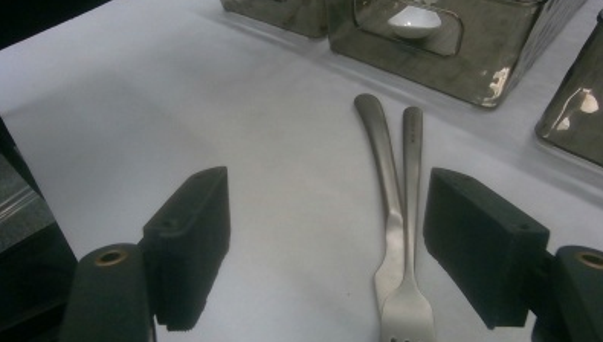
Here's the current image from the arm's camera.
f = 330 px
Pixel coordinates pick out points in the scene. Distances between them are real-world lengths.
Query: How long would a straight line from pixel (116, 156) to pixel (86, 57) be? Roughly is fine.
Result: 7in
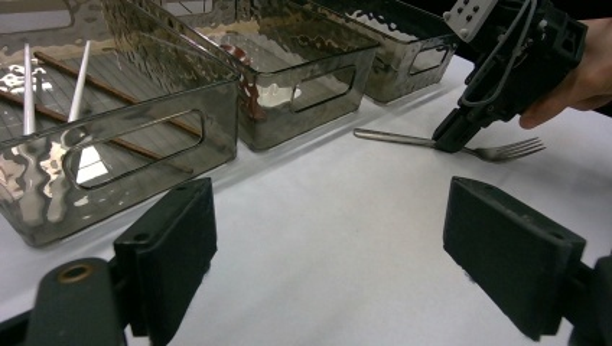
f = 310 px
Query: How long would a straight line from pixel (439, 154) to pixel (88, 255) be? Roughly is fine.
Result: 12in
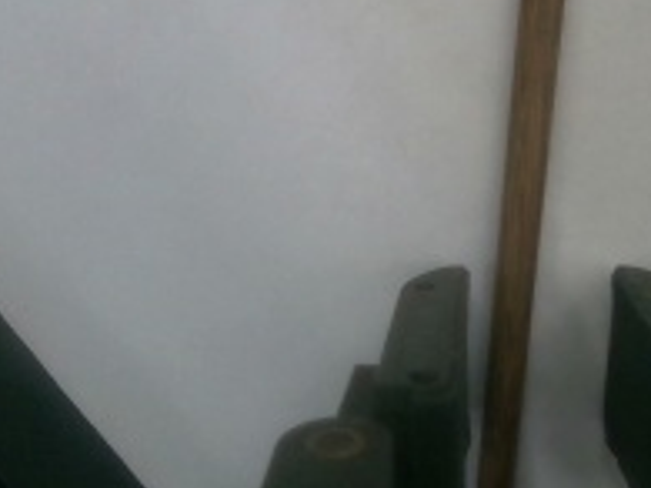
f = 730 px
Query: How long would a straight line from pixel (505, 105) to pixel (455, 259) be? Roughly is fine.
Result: 1in
